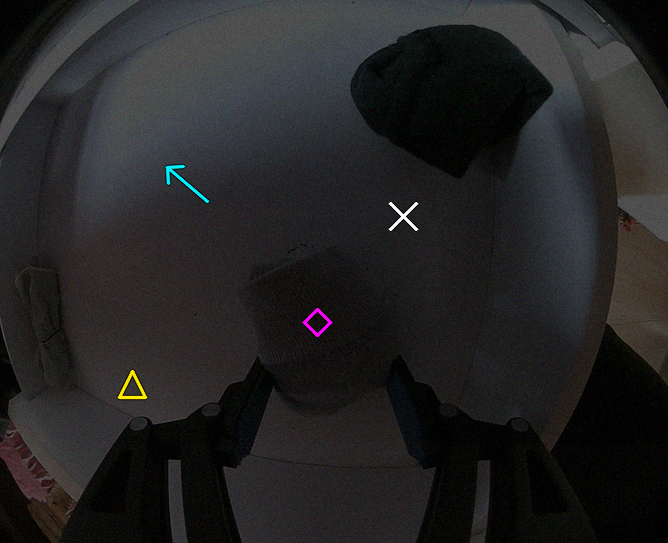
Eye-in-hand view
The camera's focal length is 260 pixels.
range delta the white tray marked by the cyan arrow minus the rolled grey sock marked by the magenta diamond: 4.6 centimeters
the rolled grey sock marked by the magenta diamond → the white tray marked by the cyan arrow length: 15.6 centimeters
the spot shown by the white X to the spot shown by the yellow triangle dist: 26.8 centimeters
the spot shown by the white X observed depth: 13.7 centimeters
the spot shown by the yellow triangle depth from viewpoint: 18.0 centimeters
